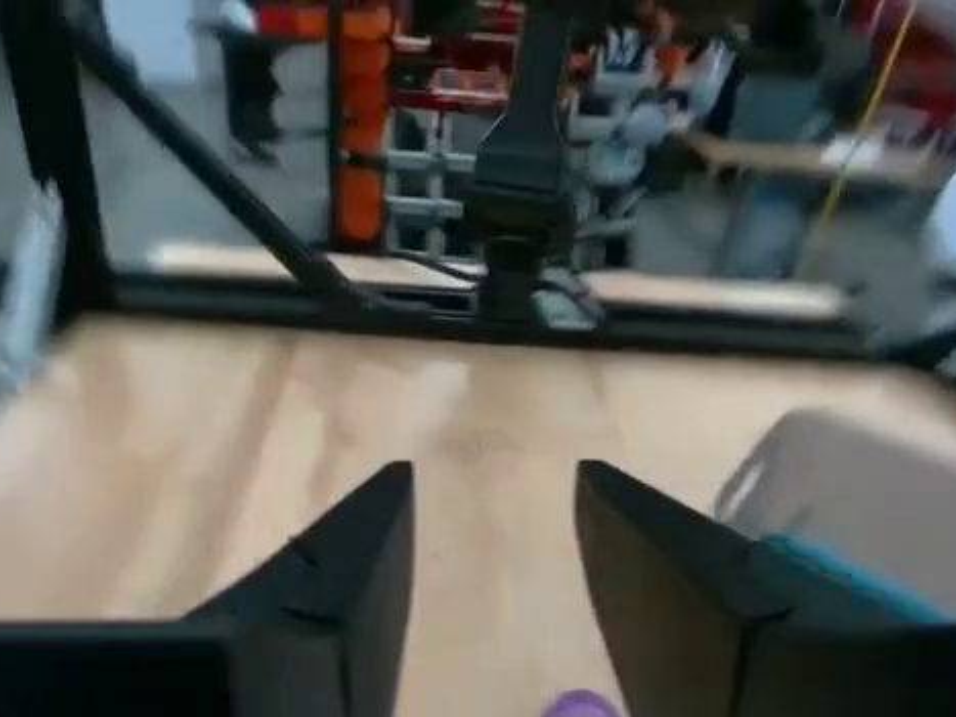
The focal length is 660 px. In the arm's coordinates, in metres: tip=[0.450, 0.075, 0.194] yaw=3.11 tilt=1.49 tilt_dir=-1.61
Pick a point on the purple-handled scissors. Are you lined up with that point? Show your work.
Purple-handled scissors: at (592, 705)
Spot straight below the gripper: below the image
Offset right in the image: about 0.090 m
Offset up in the image: about 0.108 m
Image right, in the arm's axes = (cos(yaw), sin(yaw)) = (cos(3.11), sin(3.11)) = (-1.000, 0.032)
Image up, in the arm's axes = (-sin(yaw), cos(yaw)) = (-0.032, -1.000)
Move = offset right * image right + offset up * image up = 0.090 * (-1.000, 0.032) + 0.108 * (-0.032, -1.000) = (-0.093, -0.105) m
Target = tip + move = (0.450, 0.075) + (-0.093, -0.105) = (0.357, -0.030) m
Length of the move = sqrt((-0.093)^2 + (-0.105)^2) = 0.140 m
Lined up (within 0.02 m)? 0.140 >= 0.02, so no
